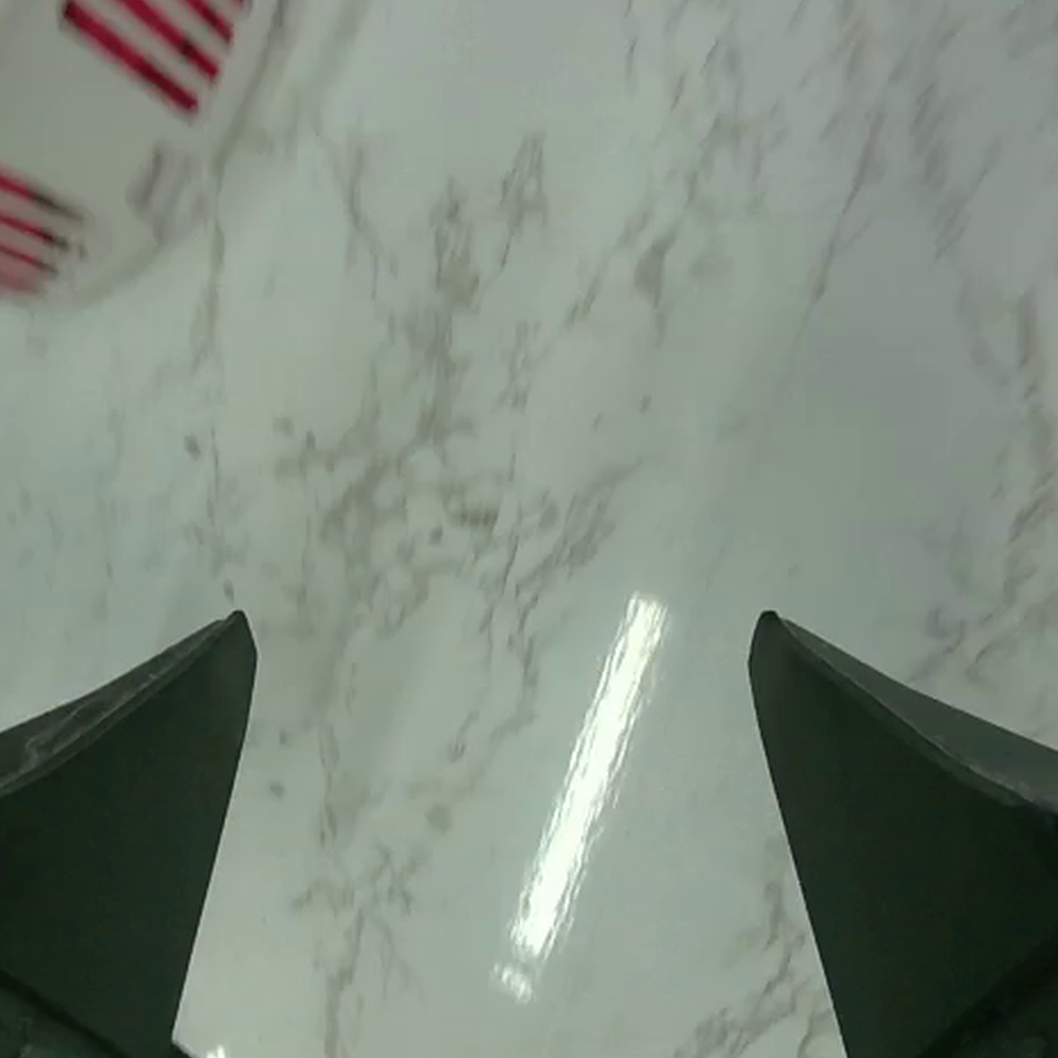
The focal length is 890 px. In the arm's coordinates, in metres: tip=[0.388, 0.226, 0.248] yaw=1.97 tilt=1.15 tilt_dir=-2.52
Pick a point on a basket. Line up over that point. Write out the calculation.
Basket: at (7, 132)
Where the gripper would land: (759, 693)
Offset right in the image ≈ -0.296 m
Offset up in the image ≈ 0.258 m
Image right, in the arm's axes = (cos(yaw), sin(yaw)) = (cos(1.97), sin(1.97)) = (-0.389, 0.921)
Image up, in the arm's axes = (-sin(yaw), cos(yaw)) = (-0.921, -0.389)
Move = offset right * image right + offset up * image up = -0.296 * (-0.389, 0.921) + 0.258 * (-0.921, -0.389) = (-0.122, -0.373) m
New position = tip + move = (0.388, 0.226) + (-0.122, -0.373) = (0.266, -0.147) m
Distance to move = sqrt((-0.122)^2 + (-0.373)^2) = 0.392 m
Lined up before the move (within 0.02 m)? 0.392 >= 0.02, so no
